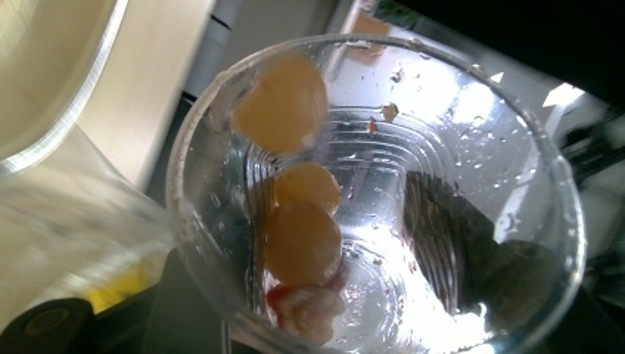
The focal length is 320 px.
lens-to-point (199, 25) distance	43.7 cm
